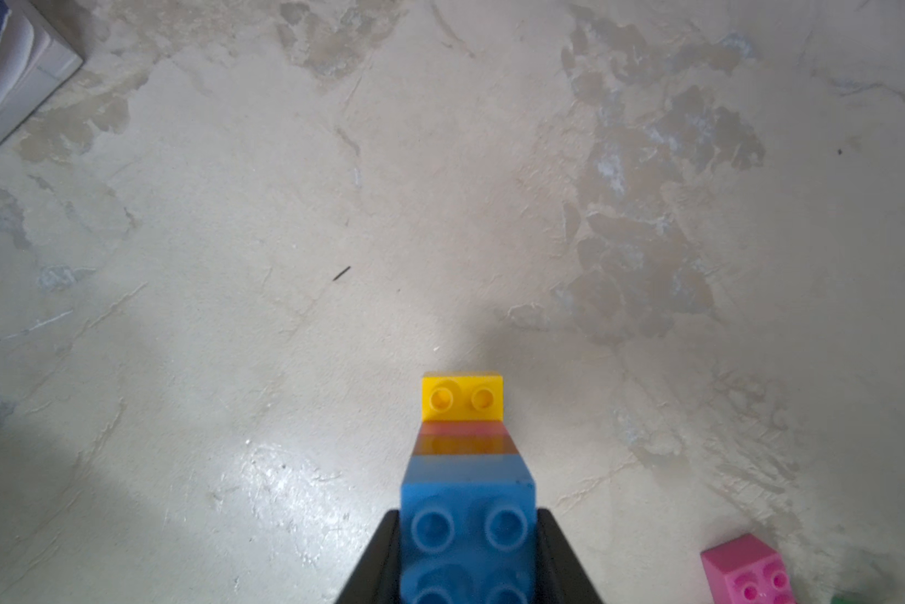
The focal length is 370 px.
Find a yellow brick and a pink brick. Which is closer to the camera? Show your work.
Yellow brick: pixel (460, 396), depth: about 14.3 cm
Pink brick: pixel (748, 579), depth: about 18.7 cm
Compare the depths: 14.3 < 18.7
Closer to the camera: yellow brick
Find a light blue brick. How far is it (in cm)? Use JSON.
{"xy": [467, 497], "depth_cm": 8.8}
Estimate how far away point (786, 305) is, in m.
0.214
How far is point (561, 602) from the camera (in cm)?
6.7
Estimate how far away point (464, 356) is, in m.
0.204
